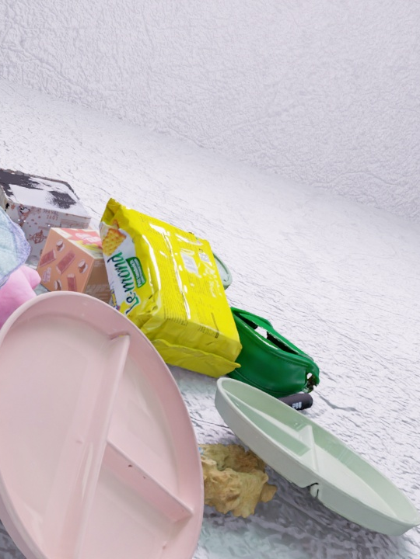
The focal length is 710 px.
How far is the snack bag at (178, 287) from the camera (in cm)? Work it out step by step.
Opposite edges: (110, 199), (233, 370)
True size ≈ 26.3 cm
Size in the image = sqrt((233 - 110)^2 + (370 - 199)^2) = 211 px
Distance = focal length * true size / size in the image = 710 * 26.3 / 211 = 88.5 cm
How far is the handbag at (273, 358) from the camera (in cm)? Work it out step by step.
Opposite edges: (230, 308), (318, 383)
True size ≈ 15.0 cm
Size in the image = sqrt((318 - 230)^2 + (383 - 308)^2) = 116 px
Distance = focal length * true size / size in the image = 710 * 15.0 / 116 = 91.8 cm
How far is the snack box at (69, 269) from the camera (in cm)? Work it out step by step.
Opposite edges: (51, 228), (108, 302)
True size ≈ 12.6 cm
Size in the image = sqrt((108 - 51)^2 + (302 - 228)^2) = 93 px
Distance = focal length * true size / size in the image = 710 * 12.6 / 93 = 96.2 cm
